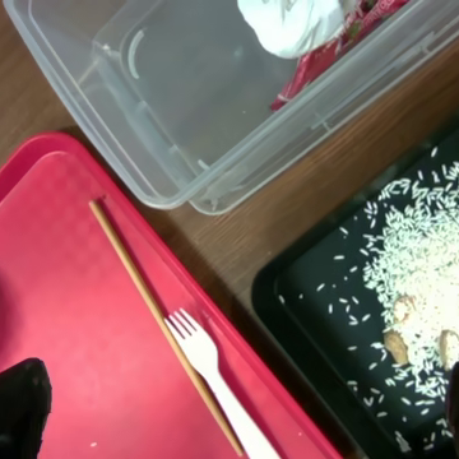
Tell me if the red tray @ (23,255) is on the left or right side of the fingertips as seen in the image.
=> left
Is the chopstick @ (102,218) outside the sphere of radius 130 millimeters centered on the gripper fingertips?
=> Yes.
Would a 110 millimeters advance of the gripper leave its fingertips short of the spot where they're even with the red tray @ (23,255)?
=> Yes.
